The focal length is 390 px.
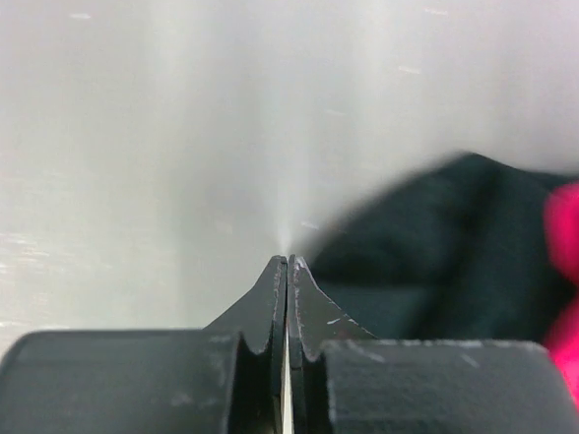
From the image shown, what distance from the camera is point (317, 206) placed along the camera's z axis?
0.540ft

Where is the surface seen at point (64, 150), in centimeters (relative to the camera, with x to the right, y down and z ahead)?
(-8.7, -2.6, 14.7)

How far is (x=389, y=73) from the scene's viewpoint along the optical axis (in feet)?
0.54

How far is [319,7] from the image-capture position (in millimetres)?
156

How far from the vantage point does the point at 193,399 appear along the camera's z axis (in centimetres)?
3.1

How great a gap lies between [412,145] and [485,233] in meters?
0.05

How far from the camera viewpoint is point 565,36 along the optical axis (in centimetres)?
17.4

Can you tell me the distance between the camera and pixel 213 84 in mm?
153

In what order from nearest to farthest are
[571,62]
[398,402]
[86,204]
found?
[398,402] → [86,204] → [571,62]

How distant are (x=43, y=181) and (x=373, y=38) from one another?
5.71 inches

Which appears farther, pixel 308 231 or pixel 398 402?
pixel 308 231

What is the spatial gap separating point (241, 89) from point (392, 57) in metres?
0.07

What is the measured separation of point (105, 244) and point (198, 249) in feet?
0.12

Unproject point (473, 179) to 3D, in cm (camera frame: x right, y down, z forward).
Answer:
(8.1, -1.6, 16.9)

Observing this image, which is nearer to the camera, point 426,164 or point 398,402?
point 398,402

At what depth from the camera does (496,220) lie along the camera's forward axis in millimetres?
159

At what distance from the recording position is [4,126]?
0.469ft

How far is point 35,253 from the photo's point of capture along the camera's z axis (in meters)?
0.15

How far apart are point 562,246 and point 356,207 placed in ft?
0.26

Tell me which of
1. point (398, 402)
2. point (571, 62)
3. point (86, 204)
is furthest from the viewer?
point (571, 62)

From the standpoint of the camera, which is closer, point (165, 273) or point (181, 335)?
point (181, 335)

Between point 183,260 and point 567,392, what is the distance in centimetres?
14.3

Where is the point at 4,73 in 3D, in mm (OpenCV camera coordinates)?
(-107, -54, 141)
